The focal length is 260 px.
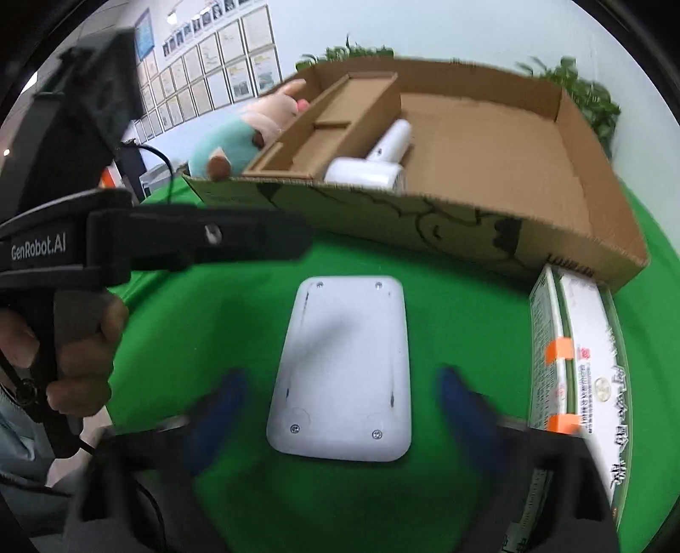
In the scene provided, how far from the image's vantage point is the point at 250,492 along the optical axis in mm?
101

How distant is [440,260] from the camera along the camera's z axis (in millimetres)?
187

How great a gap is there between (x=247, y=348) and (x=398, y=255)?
5.06 inches

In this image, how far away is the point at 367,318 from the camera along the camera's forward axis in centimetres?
12.0

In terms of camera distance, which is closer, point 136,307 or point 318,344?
point 318,344

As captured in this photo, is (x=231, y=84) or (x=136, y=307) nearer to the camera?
(x=136, y=307)

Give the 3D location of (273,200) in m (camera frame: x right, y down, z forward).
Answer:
(-0.057, -0.082, 0.212)

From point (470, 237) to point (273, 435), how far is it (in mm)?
161

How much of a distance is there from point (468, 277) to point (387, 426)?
0.129 metres

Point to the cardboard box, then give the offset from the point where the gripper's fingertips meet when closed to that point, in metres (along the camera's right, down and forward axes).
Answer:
(467, 229), offset (0.081, -0.078, 0.020)

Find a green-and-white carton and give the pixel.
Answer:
[573,374]

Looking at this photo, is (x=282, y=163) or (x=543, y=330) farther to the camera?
(x=282, y=163)

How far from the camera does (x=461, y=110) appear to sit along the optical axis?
27.6cm

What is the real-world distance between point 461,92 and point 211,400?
19.09 inches

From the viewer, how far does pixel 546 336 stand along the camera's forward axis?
10.9 centimetres

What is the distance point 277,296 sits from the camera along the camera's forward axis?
0.184 meters

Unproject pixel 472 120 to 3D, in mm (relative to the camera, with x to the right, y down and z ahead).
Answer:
(179, -235, 259)

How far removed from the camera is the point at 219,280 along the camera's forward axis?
0.205m

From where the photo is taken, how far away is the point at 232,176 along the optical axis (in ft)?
0.700
